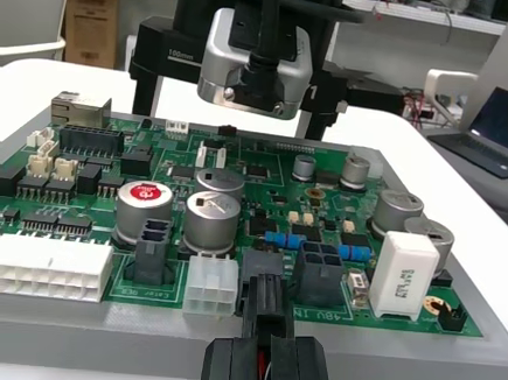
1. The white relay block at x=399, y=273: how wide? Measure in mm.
I'd say 16 mm.
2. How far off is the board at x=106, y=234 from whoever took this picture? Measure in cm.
The camera is 15.7 cm from the board at x=106, y=234.
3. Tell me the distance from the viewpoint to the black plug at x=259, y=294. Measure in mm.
It's about 121 mm away.
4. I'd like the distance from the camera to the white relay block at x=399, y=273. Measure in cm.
About 12.7 cm.
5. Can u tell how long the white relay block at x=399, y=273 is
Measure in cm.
About 2.5 cm, I think.
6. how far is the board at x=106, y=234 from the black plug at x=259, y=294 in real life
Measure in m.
Approximately 0.066 m.
